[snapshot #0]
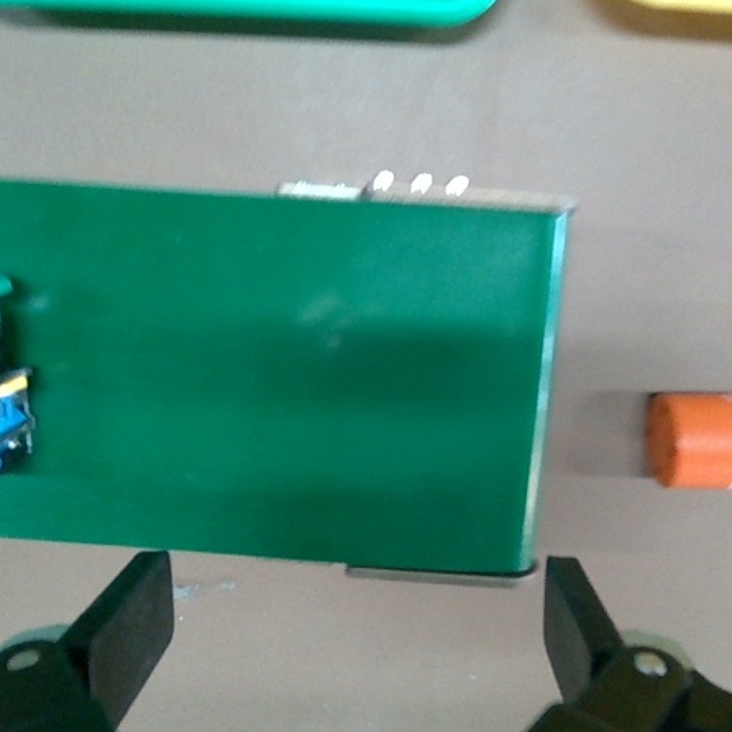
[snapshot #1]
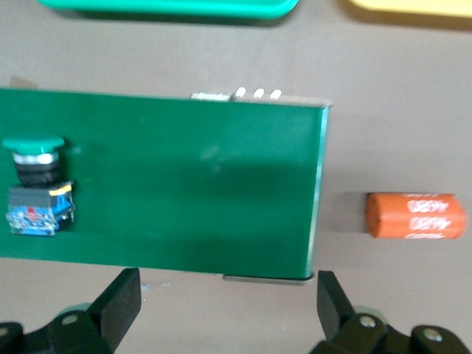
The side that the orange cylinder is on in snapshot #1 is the right.
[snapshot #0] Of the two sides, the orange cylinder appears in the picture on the right.
